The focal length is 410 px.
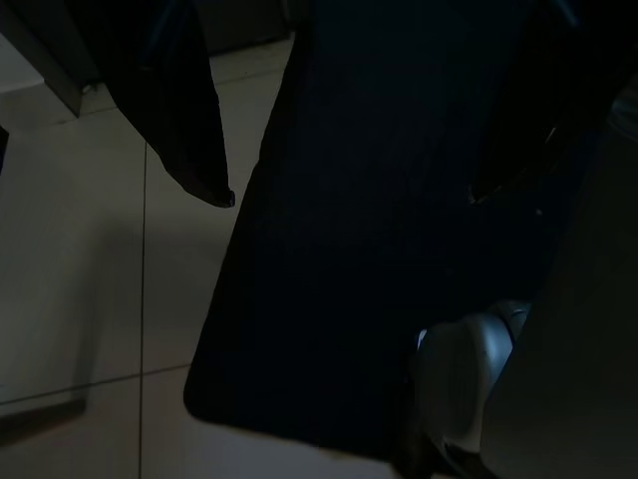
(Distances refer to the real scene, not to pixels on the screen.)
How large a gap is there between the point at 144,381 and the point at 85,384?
11.2 centimetres

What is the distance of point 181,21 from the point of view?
7.0 centimetres

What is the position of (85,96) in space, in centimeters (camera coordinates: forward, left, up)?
(87.1, 50.7, 30.0)

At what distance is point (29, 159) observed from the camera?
869mm

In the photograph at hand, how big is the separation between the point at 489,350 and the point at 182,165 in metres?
0.225

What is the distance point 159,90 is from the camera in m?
0.070

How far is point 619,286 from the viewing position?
0.421 feet

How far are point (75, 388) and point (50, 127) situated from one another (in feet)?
1.825

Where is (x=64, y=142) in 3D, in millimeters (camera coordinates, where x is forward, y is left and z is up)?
(861, 546, 198)

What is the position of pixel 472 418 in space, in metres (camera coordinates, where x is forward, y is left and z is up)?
(0.251, -0.095, -0.115)

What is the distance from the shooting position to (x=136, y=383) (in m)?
0.650

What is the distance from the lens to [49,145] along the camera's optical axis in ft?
2.848

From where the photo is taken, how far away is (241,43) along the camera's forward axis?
0.776 m

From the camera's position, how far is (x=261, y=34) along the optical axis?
2.490ft

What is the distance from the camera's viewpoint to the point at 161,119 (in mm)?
76
